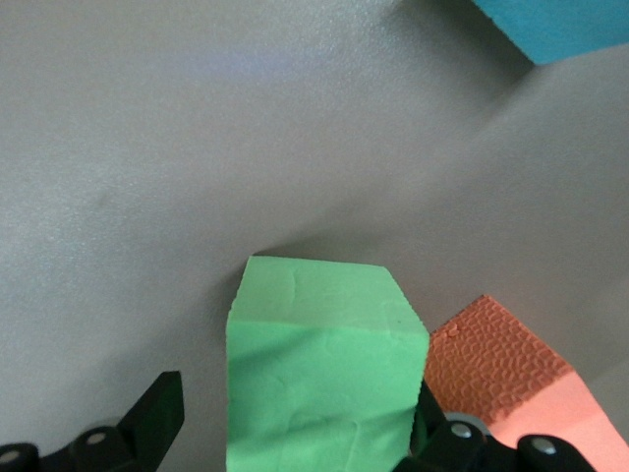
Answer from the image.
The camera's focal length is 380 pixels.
**After applying np.flipud to the image, which would appear lower, the blue block near (x=551, y=29) or the green block near (x=328, y=339)?**
The blue block.

**For a vector drawn from the green block near (x=328, y=339) to the blue block near (x=551, y=29) in image coordinates, does its horizontal component point right or left?**
Right.

**Would 'it's to the right of the green block near (x=328, y=339)' be a correct hint for locating the orange block near (x=492, y=371) in this photo?**
Yes.

**If the robot was trying to centre the blue block near (x=551, y=29), did its aim overshoot to the right?**
No.

